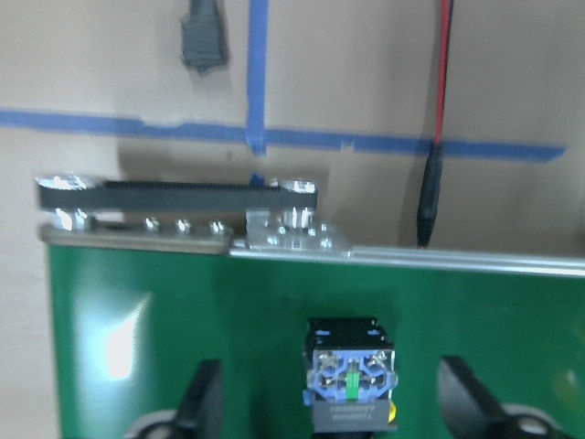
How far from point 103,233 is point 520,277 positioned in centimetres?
18.5

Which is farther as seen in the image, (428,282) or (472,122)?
(472,122)

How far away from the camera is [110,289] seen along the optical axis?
0.596ft

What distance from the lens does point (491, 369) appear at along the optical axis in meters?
0.205

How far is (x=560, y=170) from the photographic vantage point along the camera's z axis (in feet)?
0.847

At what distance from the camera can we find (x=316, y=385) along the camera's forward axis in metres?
0.171

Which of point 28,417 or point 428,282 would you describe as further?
point 28,417

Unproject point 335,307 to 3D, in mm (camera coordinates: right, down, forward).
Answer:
(18, 39, 191)

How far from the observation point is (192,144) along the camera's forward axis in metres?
0.240

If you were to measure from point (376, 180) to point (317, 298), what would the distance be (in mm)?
94

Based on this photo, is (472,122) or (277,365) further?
(472,122)

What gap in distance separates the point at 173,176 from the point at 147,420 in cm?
12.7

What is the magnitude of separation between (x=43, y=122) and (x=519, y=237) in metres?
0.289

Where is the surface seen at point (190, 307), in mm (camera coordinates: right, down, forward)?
(-46, 38, 186)

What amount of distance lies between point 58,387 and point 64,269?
5.9cm

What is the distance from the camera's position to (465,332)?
0.652 feet

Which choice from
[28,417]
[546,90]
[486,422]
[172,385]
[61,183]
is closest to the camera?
[486,422]

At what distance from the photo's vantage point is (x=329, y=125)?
242 mm

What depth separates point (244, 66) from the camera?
9.10 inches

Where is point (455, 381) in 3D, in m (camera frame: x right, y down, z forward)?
(0.050, 0.050, 0.131)

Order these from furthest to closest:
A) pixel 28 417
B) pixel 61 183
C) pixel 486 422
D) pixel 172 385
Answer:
pixel 28 417, pixel 172 385, pixel 61 183, pixel 486 422

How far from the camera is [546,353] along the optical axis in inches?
8.06

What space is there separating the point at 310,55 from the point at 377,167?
0.243 feet
